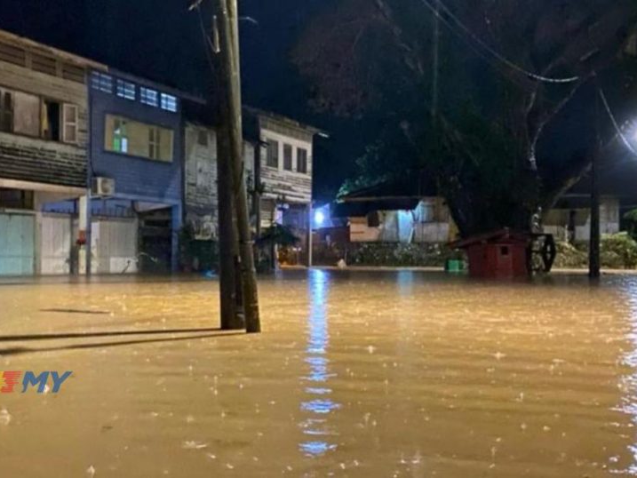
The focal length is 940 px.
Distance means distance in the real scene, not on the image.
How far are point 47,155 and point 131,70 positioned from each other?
633 centimetres

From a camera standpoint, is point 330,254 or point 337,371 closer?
point 337,371

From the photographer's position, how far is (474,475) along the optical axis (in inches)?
191

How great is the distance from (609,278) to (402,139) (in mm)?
11434

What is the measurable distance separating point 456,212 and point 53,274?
16.3 m

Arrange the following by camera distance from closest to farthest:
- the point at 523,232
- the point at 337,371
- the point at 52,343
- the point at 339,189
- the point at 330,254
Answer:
the point at 337,371
the point at 52,343
the point at 523,232
the point at 330,254
the point at 339,189

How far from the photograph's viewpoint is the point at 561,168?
40205 mm

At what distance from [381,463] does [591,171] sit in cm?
3377

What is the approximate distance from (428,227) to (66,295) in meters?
42.2

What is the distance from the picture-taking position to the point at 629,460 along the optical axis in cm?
522

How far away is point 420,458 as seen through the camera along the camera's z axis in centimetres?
519

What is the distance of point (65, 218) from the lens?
32.3 metres

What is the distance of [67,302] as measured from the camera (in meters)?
16.3

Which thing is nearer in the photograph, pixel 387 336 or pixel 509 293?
pixel 387 336

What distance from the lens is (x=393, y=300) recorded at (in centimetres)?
1820

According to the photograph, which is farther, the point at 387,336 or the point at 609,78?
the point at 609,78

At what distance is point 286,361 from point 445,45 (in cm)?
2669

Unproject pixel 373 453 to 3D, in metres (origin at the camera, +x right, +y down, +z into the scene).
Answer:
(0.31, 1.20, 5.29)

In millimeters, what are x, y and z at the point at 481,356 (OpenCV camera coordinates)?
(1612, 1169, 9461)

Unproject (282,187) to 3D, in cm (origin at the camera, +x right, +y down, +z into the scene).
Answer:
(-169, -243, 4479)

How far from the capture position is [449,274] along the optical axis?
36.1 m

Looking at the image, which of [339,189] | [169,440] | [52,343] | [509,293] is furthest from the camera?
[339,189]

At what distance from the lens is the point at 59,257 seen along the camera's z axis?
105 feet
